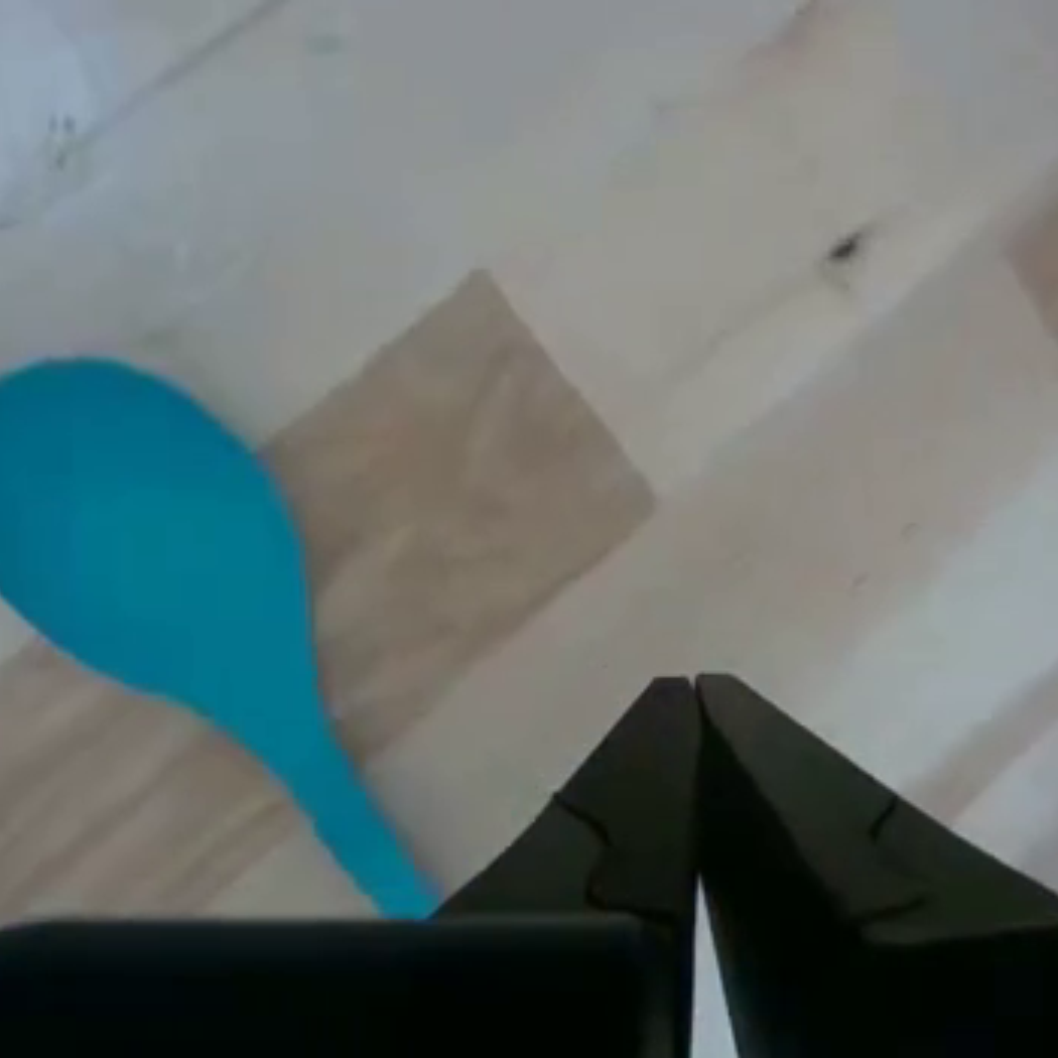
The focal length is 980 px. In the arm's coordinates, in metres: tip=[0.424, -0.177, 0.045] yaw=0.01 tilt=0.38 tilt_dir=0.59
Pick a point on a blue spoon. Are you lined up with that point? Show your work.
Blue spoon: at (119, 518)
Going straight down, the gripper lands at: (575, 627)
Offset right in the picture ~ -0.065 m
Offset up in the picture ~ 0.021 m
Picture right, in the arm's axes = (cos(yaw), sin(yaw)) = (cos(0.01), sin(0.01)) = (1.000, 0.010)
Picture up, in the arm's axes = (-sin(yaw), cos(yaw)) = (-0.010, 1.000)
Move = offset right * picture right + offset up * picture up = -0.065 * (1.000, 0.010) + 0.021 * (-0.010, 1.000) = (-0.065, 0.020) m
Goal = tip + move = (0.424, -0.177) + (-0.065, 0.020) = (0.359, -0.157) m
Length of the move = sqrt((-0.065)**2 + 0.020**2) = 0.068 m
Lined up (within 0.02 m)? 0.068 >= 0.02, so no
